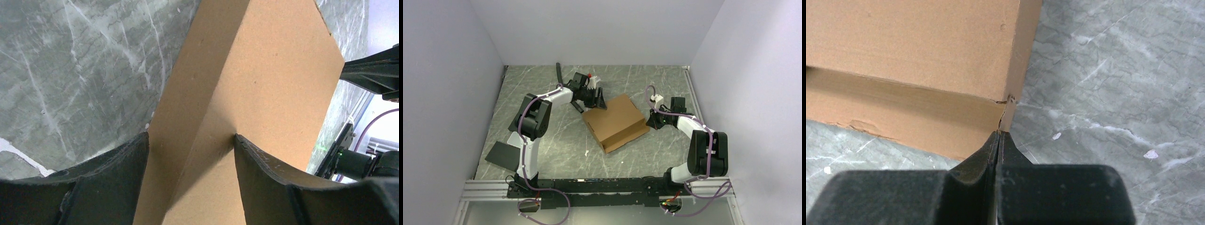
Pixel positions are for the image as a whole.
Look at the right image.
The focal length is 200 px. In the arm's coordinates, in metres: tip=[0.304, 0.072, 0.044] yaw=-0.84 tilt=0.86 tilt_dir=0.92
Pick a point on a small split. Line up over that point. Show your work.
Small split: at (1005, 101)
Going straight down, the gripper lands at: (1012, 130)
Error right in the picture ~ 0.008 m, ignoring height (the point only appears left of the landing spot because of the viewpoint)
Error up in the picture ~ 0.026 m
Picture right, in the arm's axes = (cos(yaw), sin(yaw)) = (cos(-0.84), sin(-0.84)) = (0.667, -0.745)
Picture up, in the arm's axes = (-sin(yaw), cos(yaw)) = (0.745, 0.667)
Move = error right * picture right + error up * picture up = 0.008 * (0.667, -0.745) + 0.026 * (0.745, 0.667) = (0.025, 0.011) m
New position = tip + move = (0.304, 0.072) + (0.025, 0.011) = (0.329, 0.083) m
Distance to move = sqrt(0.025**2 + 0.011**2) = 0.027 m
Lined up before the move (within 0.02 m)? 0.027 >= 0.02, so no
